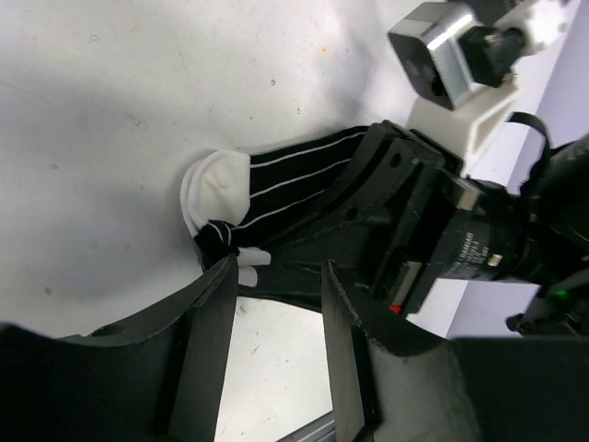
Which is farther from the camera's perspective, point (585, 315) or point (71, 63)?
point (585, 315)

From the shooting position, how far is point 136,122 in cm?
14.7

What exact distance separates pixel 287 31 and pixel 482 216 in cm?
14.1

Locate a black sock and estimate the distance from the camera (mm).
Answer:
[294,179], 217 mm

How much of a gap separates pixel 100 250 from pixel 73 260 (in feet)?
0.036

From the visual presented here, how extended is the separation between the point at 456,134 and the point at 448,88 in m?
0.021

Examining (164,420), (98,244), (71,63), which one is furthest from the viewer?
(98,244)

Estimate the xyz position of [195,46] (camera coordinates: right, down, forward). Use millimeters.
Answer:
(-42, -76, 154)

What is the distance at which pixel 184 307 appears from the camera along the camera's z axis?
91 mm

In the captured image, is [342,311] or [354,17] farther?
[354,17]

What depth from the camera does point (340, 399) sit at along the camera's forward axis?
0.086m

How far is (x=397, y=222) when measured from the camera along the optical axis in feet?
0.574

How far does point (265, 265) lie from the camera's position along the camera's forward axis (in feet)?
0.625

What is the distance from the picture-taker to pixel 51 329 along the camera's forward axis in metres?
0.150

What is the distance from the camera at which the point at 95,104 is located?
134 mm

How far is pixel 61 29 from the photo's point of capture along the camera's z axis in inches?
4.71

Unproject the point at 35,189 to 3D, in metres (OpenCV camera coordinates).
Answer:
(-0.094, -0.012, 0.129)

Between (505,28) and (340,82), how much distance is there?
101 millimetres
